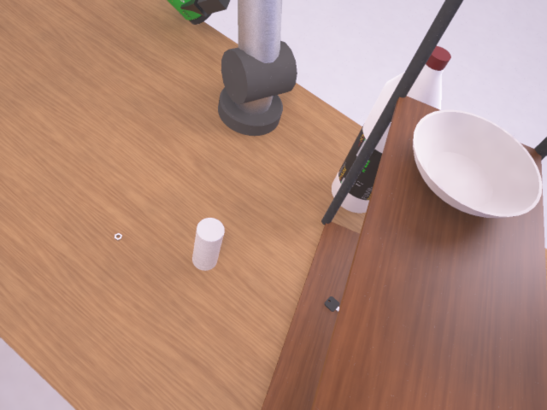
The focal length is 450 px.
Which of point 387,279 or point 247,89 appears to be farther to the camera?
point 247,89

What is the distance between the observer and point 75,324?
0.594m

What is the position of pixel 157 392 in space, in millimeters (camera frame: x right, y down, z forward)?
(-147, 238, 569)

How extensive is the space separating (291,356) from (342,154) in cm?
41.6

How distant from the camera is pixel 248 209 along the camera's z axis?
2.483ft

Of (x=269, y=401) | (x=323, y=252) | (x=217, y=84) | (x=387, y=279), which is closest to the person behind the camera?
(x=387, y=279)

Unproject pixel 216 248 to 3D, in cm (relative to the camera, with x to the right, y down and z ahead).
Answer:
(-7.9, 6.0, 62.9)

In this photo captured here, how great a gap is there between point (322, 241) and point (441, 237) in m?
0.328

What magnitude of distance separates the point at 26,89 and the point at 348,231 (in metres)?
0.622

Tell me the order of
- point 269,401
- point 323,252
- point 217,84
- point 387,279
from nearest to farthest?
point 387,279 → point 269,401 → point 323,252 → point 217,84

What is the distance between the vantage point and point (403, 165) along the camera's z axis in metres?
0.473

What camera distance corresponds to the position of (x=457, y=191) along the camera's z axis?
462 mm

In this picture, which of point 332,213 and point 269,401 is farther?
point 332,213

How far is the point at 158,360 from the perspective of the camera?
59.1 centimetres

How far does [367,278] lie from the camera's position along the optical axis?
38.4 centimetres

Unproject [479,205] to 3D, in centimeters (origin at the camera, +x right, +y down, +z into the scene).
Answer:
(21.0, 0.0, 45.8)

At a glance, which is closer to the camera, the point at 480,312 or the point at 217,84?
the point at 480,312

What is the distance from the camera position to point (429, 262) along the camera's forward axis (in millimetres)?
408

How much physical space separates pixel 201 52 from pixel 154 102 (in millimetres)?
186

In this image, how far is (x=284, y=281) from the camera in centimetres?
69.6

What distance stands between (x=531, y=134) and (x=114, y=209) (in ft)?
7.946

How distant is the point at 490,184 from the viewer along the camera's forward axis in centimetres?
47.9

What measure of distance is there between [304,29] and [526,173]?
2.283m
